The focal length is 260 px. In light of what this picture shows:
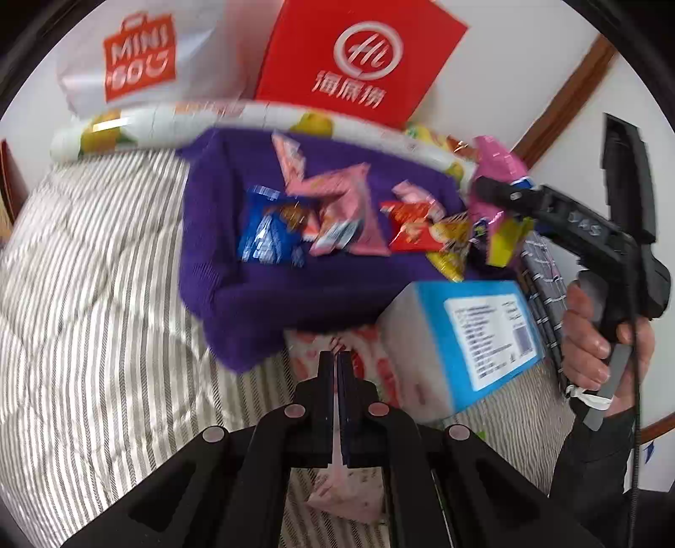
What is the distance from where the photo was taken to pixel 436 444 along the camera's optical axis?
2.51 inches

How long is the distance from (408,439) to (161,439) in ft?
0.441

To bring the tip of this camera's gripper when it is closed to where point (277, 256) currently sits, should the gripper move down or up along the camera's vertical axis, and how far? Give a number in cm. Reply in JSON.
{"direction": "up", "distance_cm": 6.1}

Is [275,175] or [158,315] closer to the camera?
[158,315]

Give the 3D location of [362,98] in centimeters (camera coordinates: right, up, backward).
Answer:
(3.9, 25.8, -27.3)

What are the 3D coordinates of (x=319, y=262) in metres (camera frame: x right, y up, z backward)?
(-0.010, 0.024, -0.204)

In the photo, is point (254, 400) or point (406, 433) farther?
point (254, 400)

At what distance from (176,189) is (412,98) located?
12.87 inches

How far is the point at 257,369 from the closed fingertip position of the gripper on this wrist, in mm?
52

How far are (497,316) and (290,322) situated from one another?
0.503 feet

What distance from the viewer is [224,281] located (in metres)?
0.133

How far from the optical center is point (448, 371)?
13.3 cm

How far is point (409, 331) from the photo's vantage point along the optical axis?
0.526 ft

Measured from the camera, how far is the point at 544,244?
431mm

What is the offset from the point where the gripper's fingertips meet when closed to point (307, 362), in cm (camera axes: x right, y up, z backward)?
(-1.7, -1.1, -3.6)

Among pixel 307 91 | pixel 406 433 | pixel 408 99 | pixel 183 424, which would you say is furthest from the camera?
pixel 408 99

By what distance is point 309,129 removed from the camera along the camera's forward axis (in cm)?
24.7

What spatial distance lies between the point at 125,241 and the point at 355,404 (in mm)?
204

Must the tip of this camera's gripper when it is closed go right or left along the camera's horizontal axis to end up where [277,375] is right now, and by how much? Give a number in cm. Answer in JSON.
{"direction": "left", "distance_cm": 3.4}

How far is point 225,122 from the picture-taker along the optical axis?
0.206 meters

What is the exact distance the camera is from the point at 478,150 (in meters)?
0.153

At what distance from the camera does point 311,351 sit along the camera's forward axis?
0.170m

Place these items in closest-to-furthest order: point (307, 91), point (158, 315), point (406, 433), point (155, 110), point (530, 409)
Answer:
point (406, 433), point (158, 315), point (155, 110), point (530, 409), point (307, 91)

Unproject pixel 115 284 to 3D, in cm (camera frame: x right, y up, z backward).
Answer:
(-15.6, 0.6, -13.7)

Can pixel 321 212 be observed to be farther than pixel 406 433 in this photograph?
Yes

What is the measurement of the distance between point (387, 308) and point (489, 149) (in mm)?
145

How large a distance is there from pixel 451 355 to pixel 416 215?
0.170 metres
